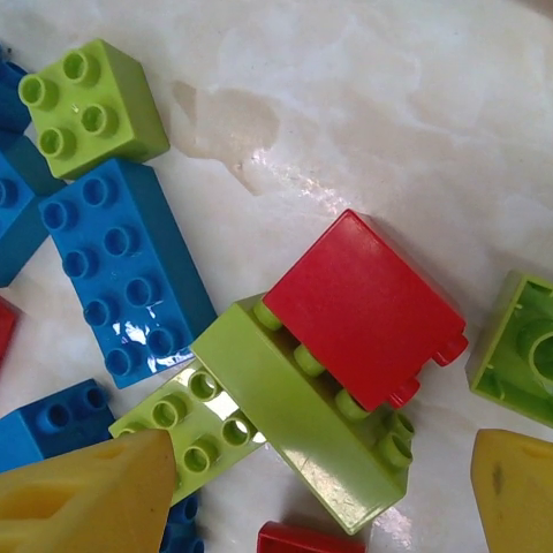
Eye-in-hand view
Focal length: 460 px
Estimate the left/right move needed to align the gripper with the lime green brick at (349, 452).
About 0.7 centimeters right, I think.
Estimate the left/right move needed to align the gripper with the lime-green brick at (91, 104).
About 6.6 centimeters left, I think.
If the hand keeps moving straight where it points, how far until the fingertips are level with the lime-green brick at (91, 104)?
6.9 centimeters more.
